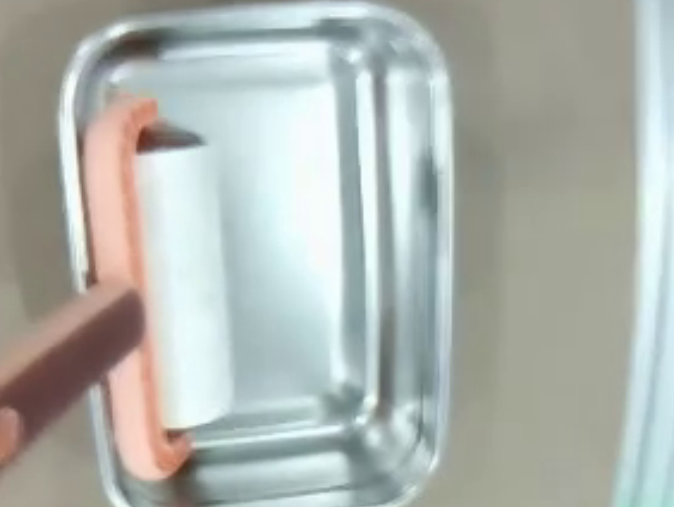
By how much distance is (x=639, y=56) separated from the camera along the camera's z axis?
14.50 inches

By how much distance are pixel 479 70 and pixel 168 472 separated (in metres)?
0.201

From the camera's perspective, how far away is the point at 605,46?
0.363 meters

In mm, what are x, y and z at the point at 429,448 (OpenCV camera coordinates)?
(35, 72, 317)

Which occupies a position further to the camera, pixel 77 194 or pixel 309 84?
pixel 309 84

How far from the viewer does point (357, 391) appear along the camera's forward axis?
1.192 feet

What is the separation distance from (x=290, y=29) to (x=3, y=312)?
15.6cm

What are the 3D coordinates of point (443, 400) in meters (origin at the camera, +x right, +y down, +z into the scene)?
(0.040, 0.053, 0.314)

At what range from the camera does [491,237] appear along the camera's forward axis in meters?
0.368

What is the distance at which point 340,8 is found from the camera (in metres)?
0.275

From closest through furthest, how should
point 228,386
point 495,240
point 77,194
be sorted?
point 77,194 < point 228,386 < point 495,240

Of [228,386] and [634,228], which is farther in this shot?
[634,228]

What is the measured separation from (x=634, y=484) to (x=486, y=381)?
0.955 feet

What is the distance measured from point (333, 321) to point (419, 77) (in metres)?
0.112

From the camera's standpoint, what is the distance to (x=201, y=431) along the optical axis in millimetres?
351

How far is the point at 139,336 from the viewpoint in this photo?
0.270m

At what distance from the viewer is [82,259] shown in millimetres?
272

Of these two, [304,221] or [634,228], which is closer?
[304,221]

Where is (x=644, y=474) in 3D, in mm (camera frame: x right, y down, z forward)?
(231, 157, 604)

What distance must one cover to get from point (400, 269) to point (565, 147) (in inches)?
3.77

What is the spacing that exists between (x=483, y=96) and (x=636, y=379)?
0.311 m

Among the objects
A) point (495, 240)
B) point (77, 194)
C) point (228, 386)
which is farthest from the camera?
point (495, 240)

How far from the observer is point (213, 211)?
298 millimetres
